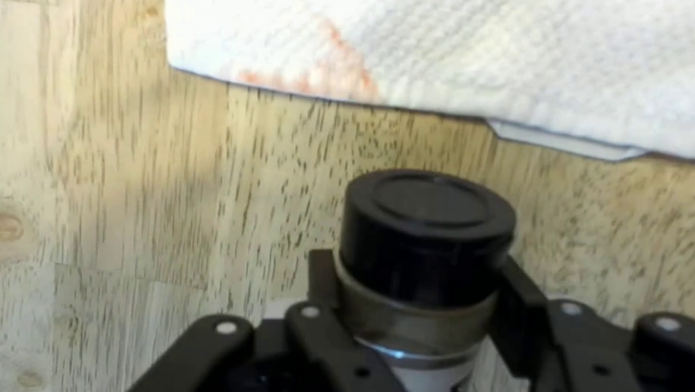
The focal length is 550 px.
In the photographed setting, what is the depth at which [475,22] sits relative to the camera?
0.616ft

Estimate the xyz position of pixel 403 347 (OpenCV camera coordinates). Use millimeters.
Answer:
(14, 39, 142)

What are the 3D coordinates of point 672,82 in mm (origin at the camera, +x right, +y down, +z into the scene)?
(104, -36, 187)

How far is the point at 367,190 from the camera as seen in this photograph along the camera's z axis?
153 mm

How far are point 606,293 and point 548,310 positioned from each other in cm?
9.2

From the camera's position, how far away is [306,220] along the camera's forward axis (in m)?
0.21

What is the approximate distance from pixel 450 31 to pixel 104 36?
124 mm

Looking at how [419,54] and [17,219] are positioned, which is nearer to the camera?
[419,54]

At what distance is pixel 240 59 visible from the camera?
0.19 m

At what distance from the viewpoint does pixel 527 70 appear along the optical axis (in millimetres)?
189

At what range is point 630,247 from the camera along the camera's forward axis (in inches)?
7.96

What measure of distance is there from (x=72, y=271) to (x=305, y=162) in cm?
10.8

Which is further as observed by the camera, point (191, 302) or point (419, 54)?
point (191, 302)

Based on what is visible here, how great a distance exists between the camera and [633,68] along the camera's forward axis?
7.38 inches

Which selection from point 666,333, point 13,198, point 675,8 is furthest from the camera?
point 13,198

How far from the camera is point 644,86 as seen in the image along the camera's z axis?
0.614ft

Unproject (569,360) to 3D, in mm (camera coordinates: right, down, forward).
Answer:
(40, 29, 101)

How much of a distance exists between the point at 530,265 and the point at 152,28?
162 millimetres

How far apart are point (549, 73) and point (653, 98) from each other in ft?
0.11

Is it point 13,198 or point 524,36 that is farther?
point 13,198

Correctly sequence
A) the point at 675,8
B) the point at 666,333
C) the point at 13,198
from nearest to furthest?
the point at 666,333
the point at 675,8
the point at 13,198

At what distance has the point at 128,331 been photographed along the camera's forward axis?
0.729 feet

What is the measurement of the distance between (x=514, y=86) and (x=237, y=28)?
96mm
